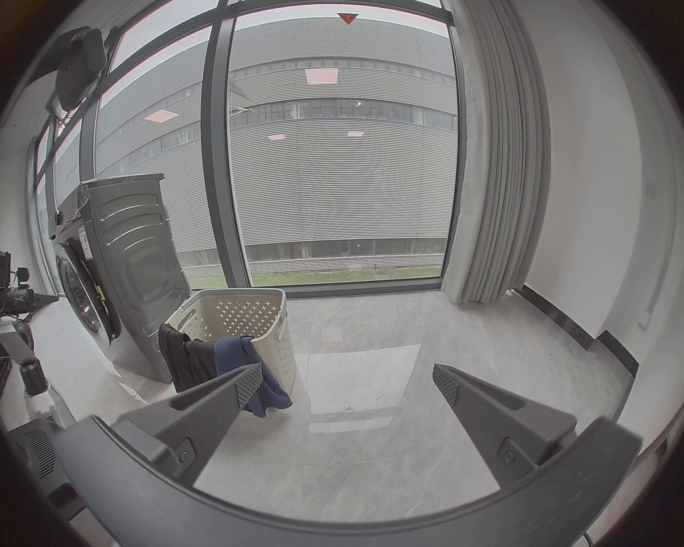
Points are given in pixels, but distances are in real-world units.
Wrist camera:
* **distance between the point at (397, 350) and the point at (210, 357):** 28.8 inches
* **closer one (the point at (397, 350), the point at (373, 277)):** the point at (397, 350)
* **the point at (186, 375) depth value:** 16.0 inches
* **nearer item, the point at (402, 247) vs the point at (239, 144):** the point at (239, 144)
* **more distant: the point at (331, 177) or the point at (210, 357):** the point at (331, 177)
